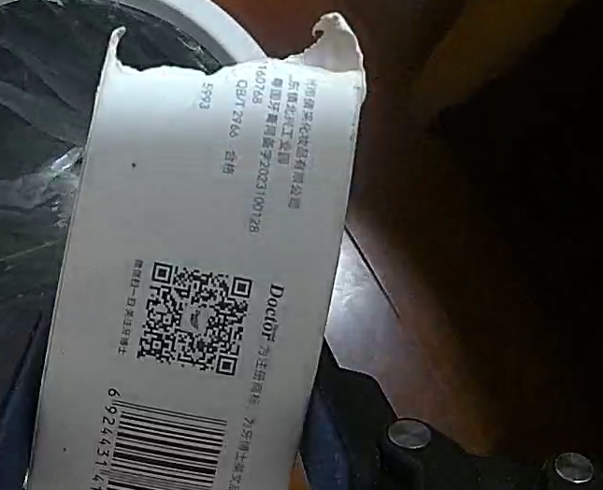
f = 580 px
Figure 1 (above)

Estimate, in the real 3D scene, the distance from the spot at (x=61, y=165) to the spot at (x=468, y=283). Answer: 0.368 m
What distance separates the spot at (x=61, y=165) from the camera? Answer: 0.426 m
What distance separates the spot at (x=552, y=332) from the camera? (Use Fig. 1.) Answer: 0.519 m
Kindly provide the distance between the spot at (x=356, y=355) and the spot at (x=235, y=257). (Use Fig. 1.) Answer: 0.421 m
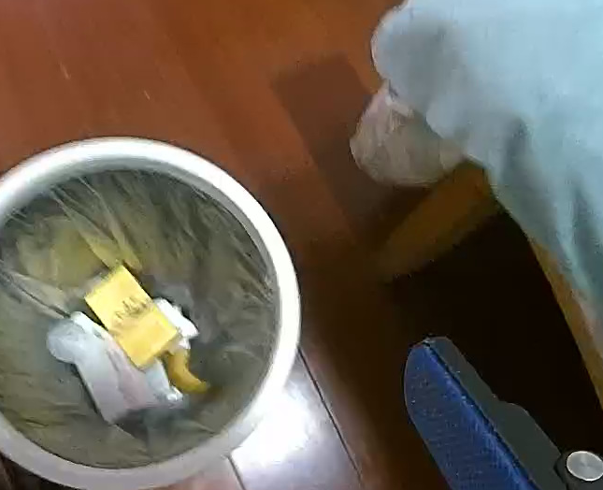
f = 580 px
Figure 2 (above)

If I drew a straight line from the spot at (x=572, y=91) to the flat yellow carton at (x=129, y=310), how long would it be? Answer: 0.462 m
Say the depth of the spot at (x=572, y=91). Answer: 0.204 m
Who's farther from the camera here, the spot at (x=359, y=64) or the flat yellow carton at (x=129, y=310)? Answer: the spot at (x=359, y=64)
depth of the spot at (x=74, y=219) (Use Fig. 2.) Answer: 0.441 m
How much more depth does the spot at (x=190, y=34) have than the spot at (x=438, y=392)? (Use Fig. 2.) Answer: 0.643 m
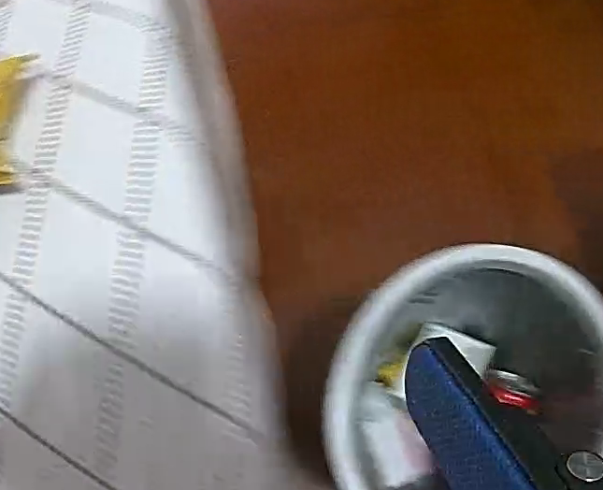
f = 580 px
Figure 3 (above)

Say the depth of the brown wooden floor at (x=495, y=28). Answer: 0.829 m
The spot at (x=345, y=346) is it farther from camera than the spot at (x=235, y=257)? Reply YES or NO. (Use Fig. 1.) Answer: YES
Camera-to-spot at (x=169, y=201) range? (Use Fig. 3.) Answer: 0.275 m
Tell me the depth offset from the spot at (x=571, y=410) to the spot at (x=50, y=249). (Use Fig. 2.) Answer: -0.219 m
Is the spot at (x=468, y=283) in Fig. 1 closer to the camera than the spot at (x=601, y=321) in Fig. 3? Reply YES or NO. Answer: NO
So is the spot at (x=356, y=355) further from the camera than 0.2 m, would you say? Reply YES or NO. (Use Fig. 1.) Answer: YES
